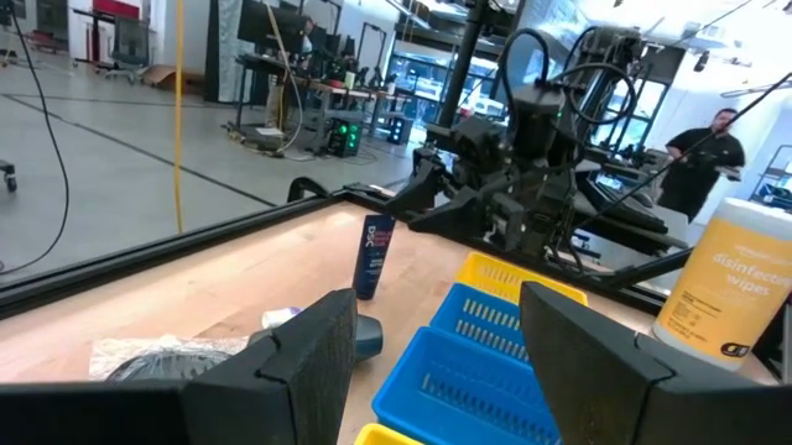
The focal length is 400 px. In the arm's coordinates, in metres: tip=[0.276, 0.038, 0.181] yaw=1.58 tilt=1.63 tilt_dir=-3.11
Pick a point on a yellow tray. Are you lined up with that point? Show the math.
Yellow tray: at (488, 273)
Spot straight below the gripper: below the image
Offset right in the image ≈ 0.146 m
Offset up in the image ≈ 0.399 m
Image right, in the arm's axes = (cos(yaw), sin(yaw)) = (cos(1.58), sin(1.58)) = (-0.009, 1.000)
Image up, in the arm's axes = (-sin(yaw), cos(yaw)) = (-1.000, -0.009)
Move = offset right · image right + offset up · image up = 0.146 · (-0.009, 1.000) + 0.399 · (-1.000, -0.009) = (-0.400, 0.142) m
Goal = tip + move = (0.276, 0.038) + (-0.400, 0.142) = (-0.124, 0.180) m
Distance to move = √((-0.400)² + 0.142²) = 0.424 m
Lined up (within 0.02 m)? 0.424 ≥ 0.02, so no
